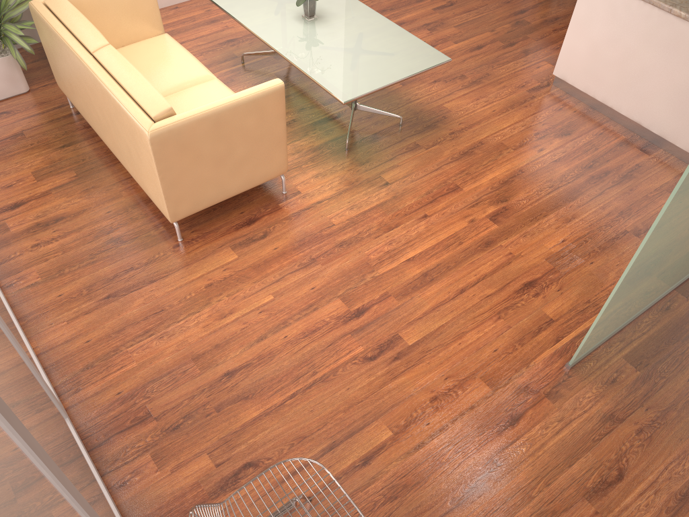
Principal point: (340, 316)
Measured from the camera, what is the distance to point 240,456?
284 cm

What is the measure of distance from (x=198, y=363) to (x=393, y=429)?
1.09 meters

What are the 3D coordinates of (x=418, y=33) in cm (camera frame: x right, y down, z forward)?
(71, -258, 543)

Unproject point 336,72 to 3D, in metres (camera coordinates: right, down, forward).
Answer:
(-0.02, -1.61, 3.93)

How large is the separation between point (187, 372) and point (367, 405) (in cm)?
96

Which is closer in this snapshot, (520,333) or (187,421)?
(187,421)

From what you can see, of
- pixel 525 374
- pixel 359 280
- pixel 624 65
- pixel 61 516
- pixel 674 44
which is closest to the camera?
pixel 61 516

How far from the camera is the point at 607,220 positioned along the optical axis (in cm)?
395

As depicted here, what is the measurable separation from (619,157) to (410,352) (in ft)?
8.02

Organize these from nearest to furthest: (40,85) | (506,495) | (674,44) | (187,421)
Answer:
(506,495), (187,421), (674,44), (40,85)

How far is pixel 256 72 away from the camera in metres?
4.94

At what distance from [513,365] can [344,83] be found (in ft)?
6.88

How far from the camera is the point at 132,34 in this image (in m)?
4.36

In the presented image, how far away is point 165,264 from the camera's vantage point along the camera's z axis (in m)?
3.59

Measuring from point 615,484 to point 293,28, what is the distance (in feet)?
11.8

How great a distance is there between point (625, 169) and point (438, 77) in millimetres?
1704

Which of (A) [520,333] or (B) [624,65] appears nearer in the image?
(A) [520,333]

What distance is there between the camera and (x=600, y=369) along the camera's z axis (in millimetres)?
3213

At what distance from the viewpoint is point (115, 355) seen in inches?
125

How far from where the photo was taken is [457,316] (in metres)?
3.41

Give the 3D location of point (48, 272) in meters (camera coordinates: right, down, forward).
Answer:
(-1.73, -0.26, 3.52)

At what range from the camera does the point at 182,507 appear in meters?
2.68

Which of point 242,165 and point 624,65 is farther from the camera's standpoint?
point 624,65
